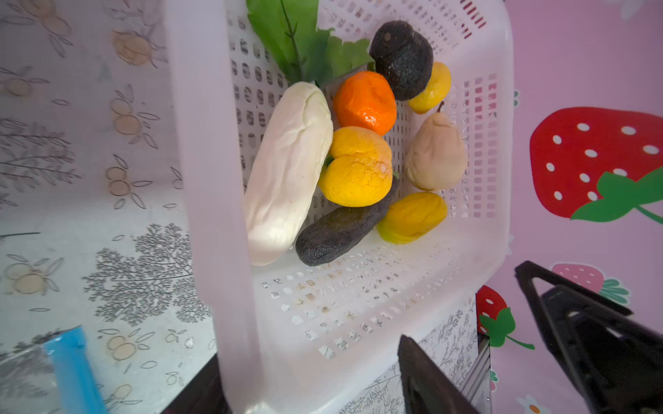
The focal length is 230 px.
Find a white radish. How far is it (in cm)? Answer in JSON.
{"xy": [287, 172], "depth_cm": 14.8}
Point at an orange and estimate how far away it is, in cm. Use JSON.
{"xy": [366, 102], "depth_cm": 19.7}
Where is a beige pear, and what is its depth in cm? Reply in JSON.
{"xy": [435, 154], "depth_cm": 27.3}
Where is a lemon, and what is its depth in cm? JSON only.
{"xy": [432, 89], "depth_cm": 25.9}
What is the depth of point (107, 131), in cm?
13.9
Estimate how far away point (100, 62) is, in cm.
13.6
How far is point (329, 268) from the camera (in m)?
0.207
